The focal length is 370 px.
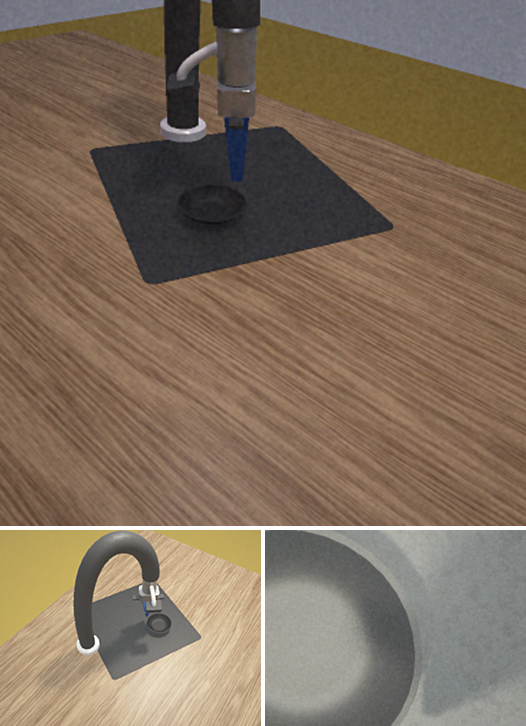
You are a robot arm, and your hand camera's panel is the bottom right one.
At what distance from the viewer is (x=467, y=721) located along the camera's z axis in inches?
7.15

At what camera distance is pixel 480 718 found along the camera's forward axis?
182mm

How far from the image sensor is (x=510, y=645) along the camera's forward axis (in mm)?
175

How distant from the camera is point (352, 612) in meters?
0.166
